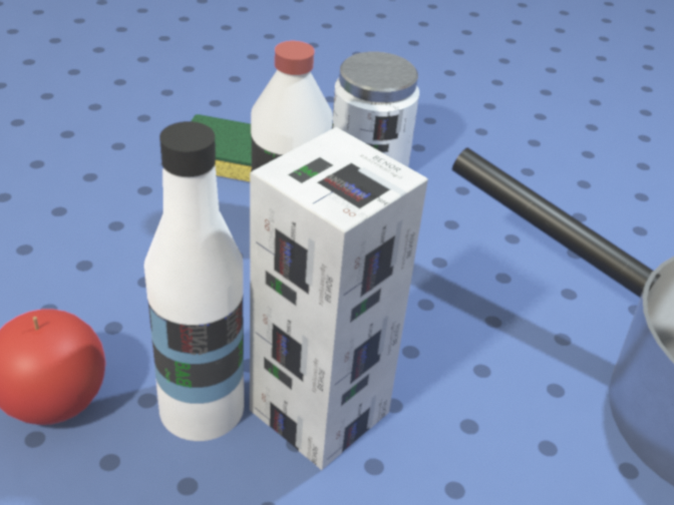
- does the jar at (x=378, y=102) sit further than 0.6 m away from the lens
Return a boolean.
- True
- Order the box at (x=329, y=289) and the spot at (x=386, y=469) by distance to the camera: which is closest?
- The box at (x=329, y=289).
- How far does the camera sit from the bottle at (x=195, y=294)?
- 0.509 m.
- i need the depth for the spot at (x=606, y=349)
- 0.693 m.
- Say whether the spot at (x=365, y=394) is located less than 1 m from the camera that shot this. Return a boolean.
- True
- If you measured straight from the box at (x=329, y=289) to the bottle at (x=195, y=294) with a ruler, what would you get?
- 0.083 m.
